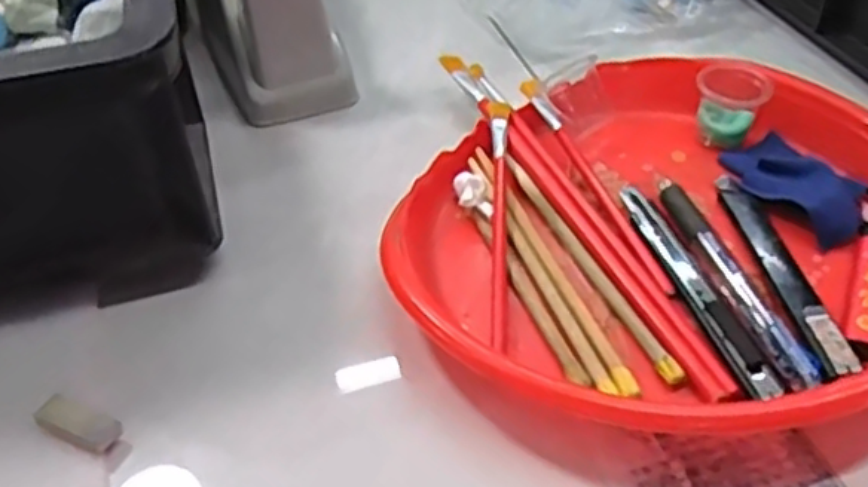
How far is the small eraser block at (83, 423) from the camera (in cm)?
35.1
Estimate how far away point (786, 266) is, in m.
0.384
